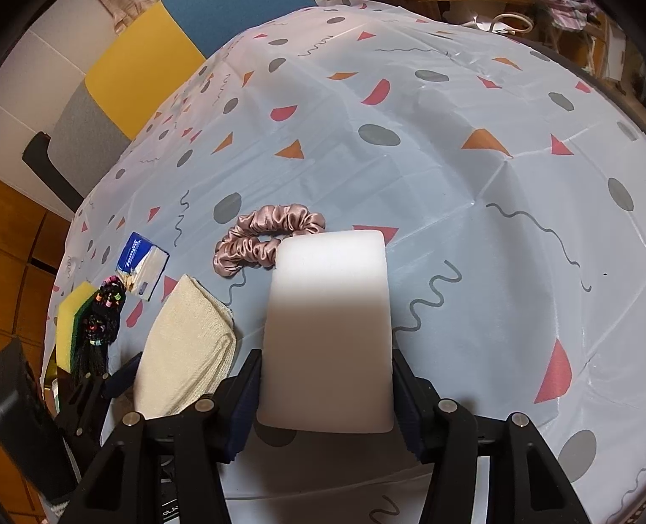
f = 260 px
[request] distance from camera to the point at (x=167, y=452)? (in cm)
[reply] 5.6 cm, roughly.
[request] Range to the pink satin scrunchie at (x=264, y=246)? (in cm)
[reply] The camera is 16.3 cm from the pink satin scrunchie at (x=264, y=246).
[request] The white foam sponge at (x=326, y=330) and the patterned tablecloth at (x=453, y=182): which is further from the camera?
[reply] The patterned tablecloth lies farther out.
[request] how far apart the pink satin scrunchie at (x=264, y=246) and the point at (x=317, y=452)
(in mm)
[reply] My estimate is 127 mm.
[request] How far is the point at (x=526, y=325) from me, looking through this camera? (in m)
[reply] It's roughly 0.092 m from the lens.
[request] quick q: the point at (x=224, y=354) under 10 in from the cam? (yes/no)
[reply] Yes
